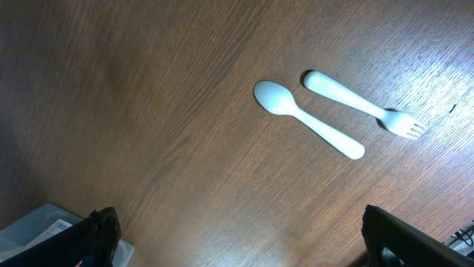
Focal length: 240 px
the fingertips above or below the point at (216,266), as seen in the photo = Above
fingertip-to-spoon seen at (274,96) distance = 20.8 centimetres
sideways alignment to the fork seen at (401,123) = Right 19.2 centimetres
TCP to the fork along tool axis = 18.6 centimetres
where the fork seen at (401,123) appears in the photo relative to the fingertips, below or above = Above
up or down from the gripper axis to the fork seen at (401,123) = Down
